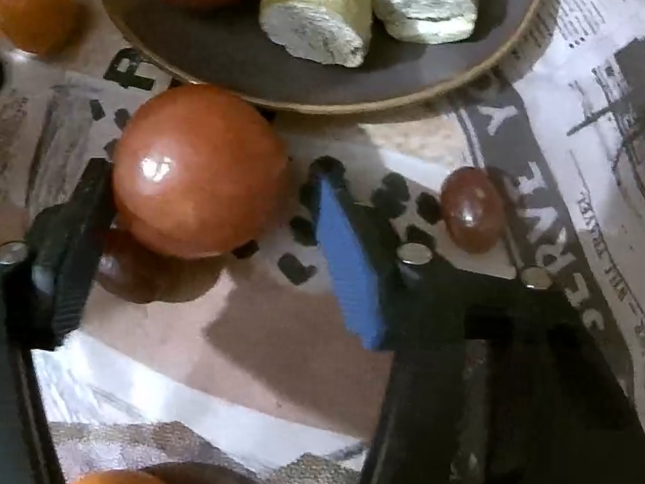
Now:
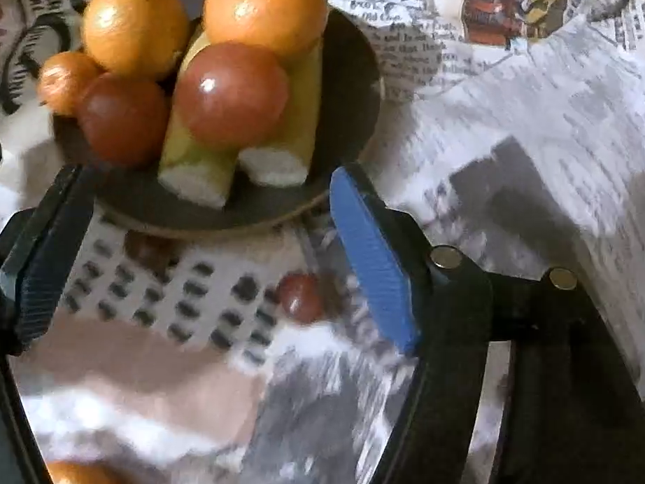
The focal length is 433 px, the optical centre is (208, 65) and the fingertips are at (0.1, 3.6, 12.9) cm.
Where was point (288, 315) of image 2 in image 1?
[455, 235]
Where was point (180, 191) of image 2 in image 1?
[295, 40]
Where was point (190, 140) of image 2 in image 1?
out of view
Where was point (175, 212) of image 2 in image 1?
[287, 80]
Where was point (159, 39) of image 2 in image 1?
out of view
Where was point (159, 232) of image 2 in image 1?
[266, 104]
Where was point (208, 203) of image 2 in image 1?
[338, 58]
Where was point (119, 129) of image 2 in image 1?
out of view
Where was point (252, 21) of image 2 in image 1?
out of view
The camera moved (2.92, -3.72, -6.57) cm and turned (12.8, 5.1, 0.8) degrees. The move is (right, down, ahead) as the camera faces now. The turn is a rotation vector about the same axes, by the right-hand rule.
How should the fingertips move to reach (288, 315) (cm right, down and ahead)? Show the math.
In image 1: (455, 235)
Lens distortion: too large to triangulate
Depth ≈ 16.1 cm
Right of the camera ≈ 3.4 cm
Down from the camera ≈ 10.7 cm
From the fingertips = (right, down, depth) - fingertips = (3.4, 10.7, 16.1) - (0.1, 3.6, 12.9) = (3.3, 7.1, 3.2) cm
Would closing now pinch that exact spot? no
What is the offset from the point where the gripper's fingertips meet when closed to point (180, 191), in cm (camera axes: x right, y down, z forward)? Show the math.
In image 1: (295, 40)
Lens distortion: small
Without the rotation = (295, 40) rotated by (-12.8, -5.1, -0.8) degrees = (256, 136)
Disparity in x = 256 - 180 = 76 px
Pixels from centre = 256 - 208 = 48 px
Depth = (focal length · move right - pixels from centre · move ahead) / disparity = (433 · 2.92 - 48 · (-6.57)) / 76 = (1264.36 - (-315.36)) / 76 = 1579.72 / 76 = 20.8 cm
Right of the camera ≈ -1.4 cm
Down from the camera ≈ 6.3 cm
From the fingertips = (right, down, depth) - fingertips = (-1.4, 6.3, 20.8) - (0.1, 3.6, 12.9) = (-1.5, 2.7, 7.9) cm
Would closing now pinch that exact spot? no
